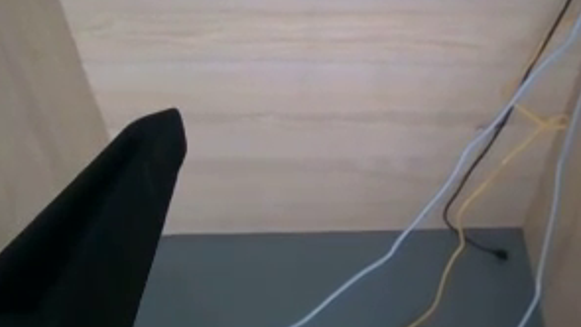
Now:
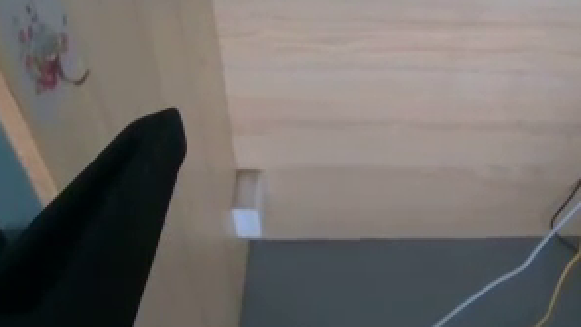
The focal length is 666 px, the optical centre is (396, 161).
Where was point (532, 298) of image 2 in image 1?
[424, 290]
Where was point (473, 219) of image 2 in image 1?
[368, 212]
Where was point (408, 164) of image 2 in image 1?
[288, 156]
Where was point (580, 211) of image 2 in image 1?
[474, 203]
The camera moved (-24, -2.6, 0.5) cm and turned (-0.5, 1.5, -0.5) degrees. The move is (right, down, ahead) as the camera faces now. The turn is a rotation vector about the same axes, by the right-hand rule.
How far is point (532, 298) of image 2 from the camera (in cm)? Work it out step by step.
Same point in image 1: (424, 290)
Lens distortion: small
Without the rotation = (424, 290) rotated by (0.5, -1.5, 0.5) degrees = (405, 284)
Disparity in x = 405 - 532 = -127 px
Pixels from centre = 405 - 396 = 9 px
Depth = (focal length * move right - pixels from centre * move ahead) / disparity = (666 * (-24) - 9 * 0.5) / (-127) = (-15984 - 4.5) / (-127) = -15988.5 / (-127) = 125.9 cm
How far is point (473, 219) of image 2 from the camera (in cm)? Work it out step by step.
Same point in image 1: (368, 212)
Lens distortion: small
Without the rotation = (368, 212) rotated by (0.5, -1.5, 0.5) degrees = (350, 206)
Disparity in x = 350 - 473 = -123 px
Pixels from centre = 350 - 396 = -46 px
Depth = (focal length * move right - pixels from centre * move ahead) / disparity = (666 * (-24) - (-46) * 0.5) / (-123) = (-15984 - (-23)) / (-123) = -15961 / (-123) = 129.8 cm
